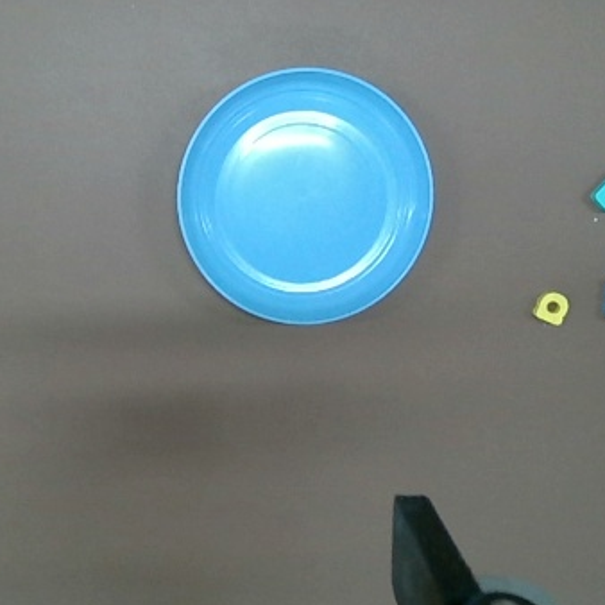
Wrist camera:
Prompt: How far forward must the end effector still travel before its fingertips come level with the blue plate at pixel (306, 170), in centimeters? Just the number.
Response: 39.4

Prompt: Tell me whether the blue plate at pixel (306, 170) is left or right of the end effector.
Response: right

